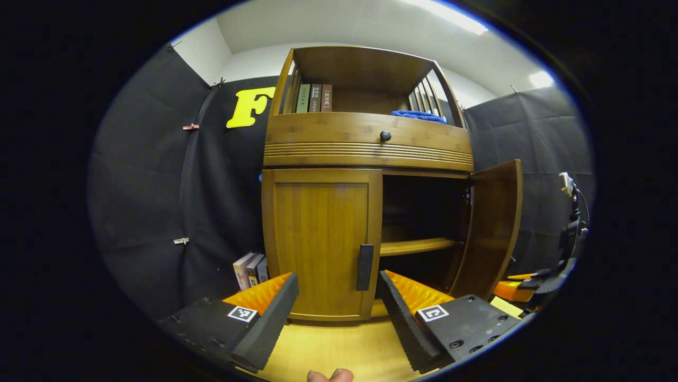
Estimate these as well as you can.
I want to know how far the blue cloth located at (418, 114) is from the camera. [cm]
I'd estimate 44.9 cm.
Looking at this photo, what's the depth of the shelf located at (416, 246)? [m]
0.412 m from the camera.
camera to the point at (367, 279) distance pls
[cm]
Estimated at 35.6 cm.
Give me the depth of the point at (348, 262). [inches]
The point at (348, 262) sits about 15.4 in away.
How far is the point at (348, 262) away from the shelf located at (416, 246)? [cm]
Straight line: 19.4 cm.
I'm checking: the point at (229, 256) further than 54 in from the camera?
no
